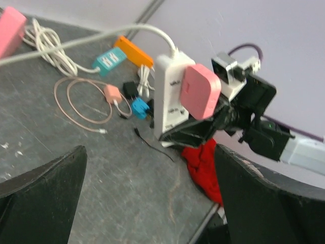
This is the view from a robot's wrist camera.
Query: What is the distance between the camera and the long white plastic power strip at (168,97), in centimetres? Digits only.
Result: 31.8
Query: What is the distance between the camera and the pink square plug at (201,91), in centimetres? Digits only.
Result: 28.1
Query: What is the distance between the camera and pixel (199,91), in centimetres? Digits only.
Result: 28.5
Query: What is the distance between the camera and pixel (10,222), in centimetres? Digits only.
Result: 6.6
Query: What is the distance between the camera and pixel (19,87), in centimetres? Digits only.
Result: 42.8
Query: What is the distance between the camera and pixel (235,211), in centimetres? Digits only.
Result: 11.3
